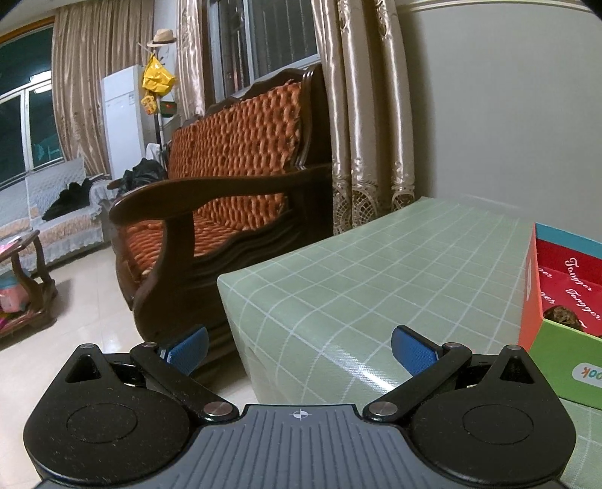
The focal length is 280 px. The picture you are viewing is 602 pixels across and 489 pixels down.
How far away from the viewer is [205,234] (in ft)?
3.34

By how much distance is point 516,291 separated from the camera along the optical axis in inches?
10.06

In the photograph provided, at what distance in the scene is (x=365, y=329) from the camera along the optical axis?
0.778ft

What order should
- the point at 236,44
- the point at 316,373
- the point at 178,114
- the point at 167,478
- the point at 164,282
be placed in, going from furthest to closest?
the point at 178,114 > the point at 236,44 > the point at 164,282 > the point at 316,373 > the point at 167,478

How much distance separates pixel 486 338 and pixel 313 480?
22.7 centimetres

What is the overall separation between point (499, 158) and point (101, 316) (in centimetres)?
172.8

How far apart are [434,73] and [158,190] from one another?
732 millimetres

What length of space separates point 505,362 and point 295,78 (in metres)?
0.98

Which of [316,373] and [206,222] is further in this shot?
[206,222]

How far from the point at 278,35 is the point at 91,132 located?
266.3cm

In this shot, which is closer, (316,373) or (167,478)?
(167,478)

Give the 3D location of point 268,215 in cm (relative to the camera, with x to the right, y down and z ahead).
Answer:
(-10.3, -14.4, 91.0)

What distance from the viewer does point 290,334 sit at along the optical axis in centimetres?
25.2

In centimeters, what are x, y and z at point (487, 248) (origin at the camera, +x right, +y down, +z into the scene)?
(28.6, -1.8, 36.4)

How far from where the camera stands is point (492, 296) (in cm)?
25.5

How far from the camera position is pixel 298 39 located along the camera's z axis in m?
1.11

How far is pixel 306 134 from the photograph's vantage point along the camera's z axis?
0.79m

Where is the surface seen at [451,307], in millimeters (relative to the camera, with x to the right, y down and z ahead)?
(150, 47, 250)

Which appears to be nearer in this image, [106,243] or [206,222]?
[206,222]

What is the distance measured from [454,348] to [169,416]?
0.10m

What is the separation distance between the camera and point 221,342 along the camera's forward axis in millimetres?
697

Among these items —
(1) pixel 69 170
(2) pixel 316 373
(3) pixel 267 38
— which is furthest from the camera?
(1) pixel 69 170

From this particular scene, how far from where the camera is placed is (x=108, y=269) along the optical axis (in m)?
1.72
